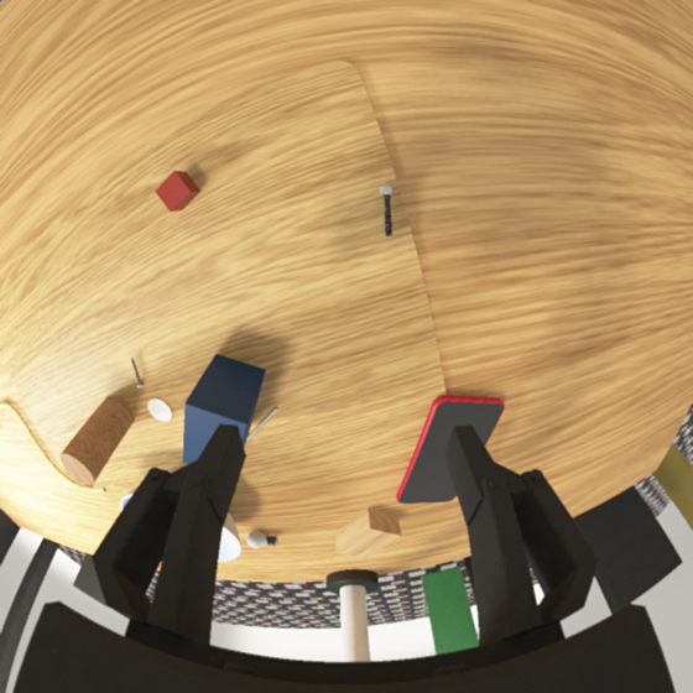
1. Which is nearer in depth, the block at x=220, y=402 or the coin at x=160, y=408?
The block
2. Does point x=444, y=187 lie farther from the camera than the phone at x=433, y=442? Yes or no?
No
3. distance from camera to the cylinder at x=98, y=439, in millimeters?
193 mm
